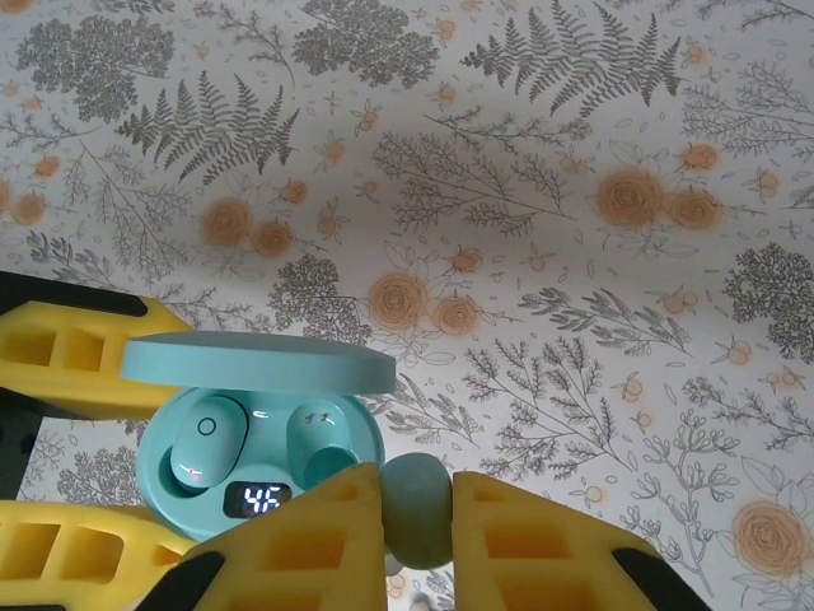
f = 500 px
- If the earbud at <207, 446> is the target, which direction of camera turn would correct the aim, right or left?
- left
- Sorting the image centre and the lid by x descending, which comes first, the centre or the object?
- the centre
